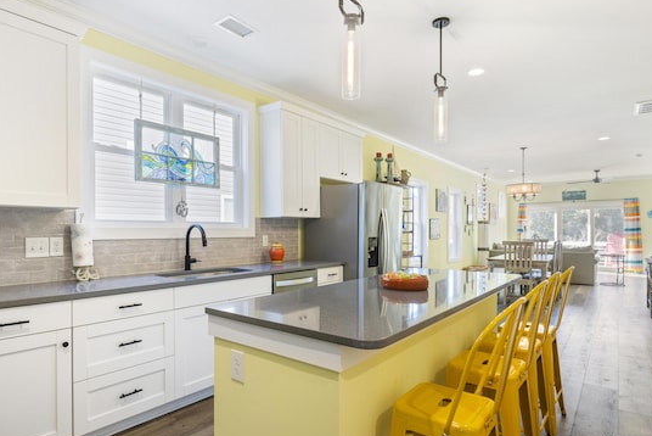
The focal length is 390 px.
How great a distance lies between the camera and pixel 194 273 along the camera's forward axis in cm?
312

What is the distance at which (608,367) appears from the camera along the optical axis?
3602 millimetres

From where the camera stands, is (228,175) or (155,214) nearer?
(155,214)

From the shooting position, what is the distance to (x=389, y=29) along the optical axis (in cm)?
282

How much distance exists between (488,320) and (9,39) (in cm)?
350

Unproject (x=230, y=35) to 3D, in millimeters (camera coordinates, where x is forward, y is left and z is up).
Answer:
(2901, 715, 1353)

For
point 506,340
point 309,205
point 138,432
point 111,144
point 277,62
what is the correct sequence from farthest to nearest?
1. point 309,205
2. point 277,62
3. point 111,144
4. point 138,432
5. point 506,340

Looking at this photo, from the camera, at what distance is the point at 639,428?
2505mm

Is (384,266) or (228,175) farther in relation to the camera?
(384,266)

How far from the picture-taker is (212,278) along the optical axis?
2738mm

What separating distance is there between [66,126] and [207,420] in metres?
2.01

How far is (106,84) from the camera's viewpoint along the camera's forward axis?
280 centimetres

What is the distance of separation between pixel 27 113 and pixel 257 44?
1653mm

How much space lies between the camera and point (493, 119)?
5140 millimetres

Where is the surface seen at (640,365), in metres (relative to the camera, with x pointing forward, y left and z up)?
(3.64, -2.84, -1.34)

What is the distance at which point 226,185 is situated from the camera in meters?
3.65

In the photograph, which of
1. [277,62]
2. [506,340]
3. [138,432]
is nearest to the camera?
[506,340]

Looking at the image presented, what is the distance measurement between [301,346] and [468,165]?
8.08 meters

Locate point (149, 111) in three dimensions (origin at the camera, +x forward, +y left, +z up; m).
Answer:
(3.04, 1.40, 0.84)

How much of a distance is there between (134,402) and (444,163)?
23.3 ft

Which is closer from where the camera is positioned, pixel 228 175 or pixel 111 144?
pixel 111 144

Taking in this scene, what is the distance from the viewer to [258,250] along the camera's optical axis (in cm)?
388

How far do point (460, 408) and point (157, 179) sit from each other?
2.59 metres
